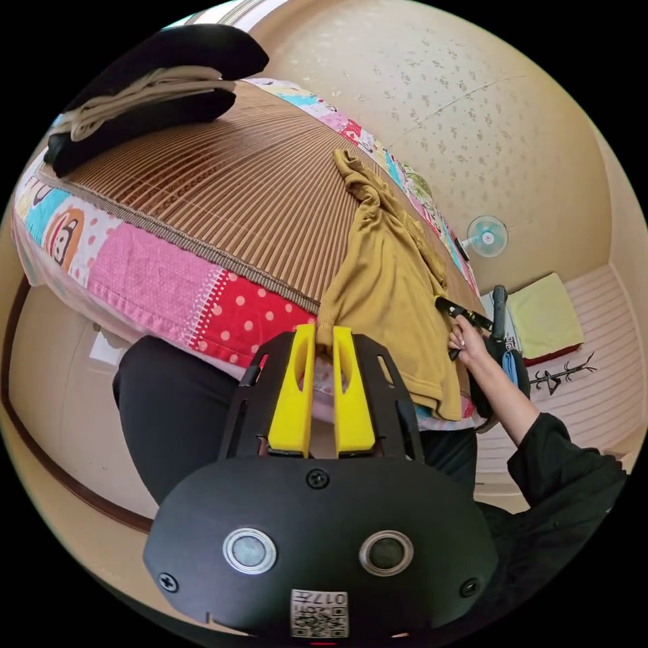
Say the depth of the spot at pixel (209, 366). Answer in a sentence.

It's about 178 mm away.

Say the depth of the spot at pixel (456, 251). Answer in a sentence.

It's about 1371 mm away.

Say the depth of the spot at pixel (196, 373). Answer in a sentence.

It's about 166 mm away.

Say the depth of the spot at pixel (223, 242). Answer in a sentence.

It's about 183 mm away.

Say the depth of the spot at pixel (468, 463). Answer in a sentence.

It's about 479 mm away.

